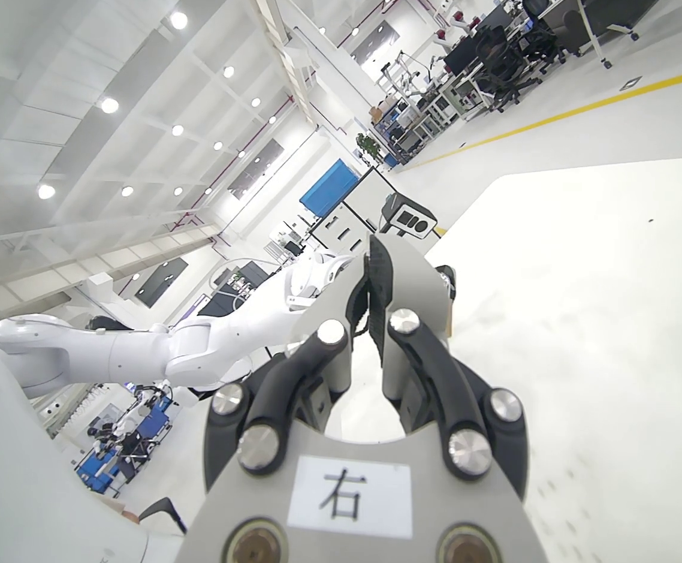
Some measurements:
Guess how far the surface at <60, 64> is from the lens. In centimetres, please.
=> Depth: 243.3 centimetres.
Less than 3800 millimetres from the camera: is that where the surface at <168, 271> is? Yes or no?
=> no
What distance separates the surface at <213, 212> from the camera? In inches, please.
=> About 258.2 inches.
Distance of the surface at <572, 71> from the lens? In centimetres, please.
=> It's about 271.8 centimetres away.
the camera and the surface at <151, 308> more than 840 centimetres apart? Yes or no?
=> no
